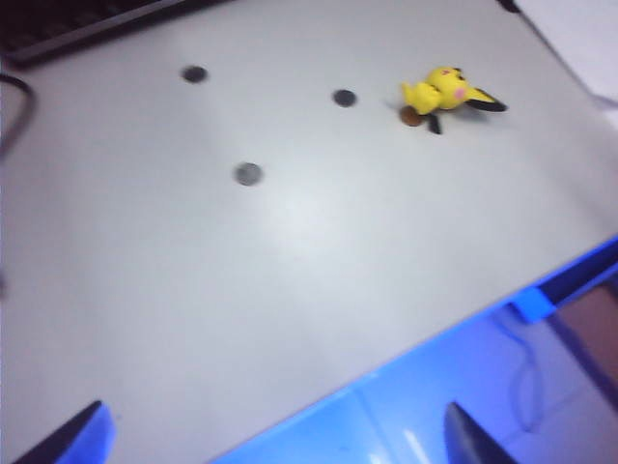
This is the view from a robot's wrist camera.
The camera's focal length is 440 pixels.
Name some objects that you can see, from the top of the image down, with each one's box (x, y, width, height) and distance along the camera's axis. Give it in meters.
1. black keyboard: [0, 0, 224, 65]; 0.302 m
2. yellow pikachu figurine: [401, 67, 106, 66]; 0.318 m
3. black cable: [0, 72, 37, 89]; 0.287 m
4. black cable: [492, 315, 52, 118]; 1.022 m

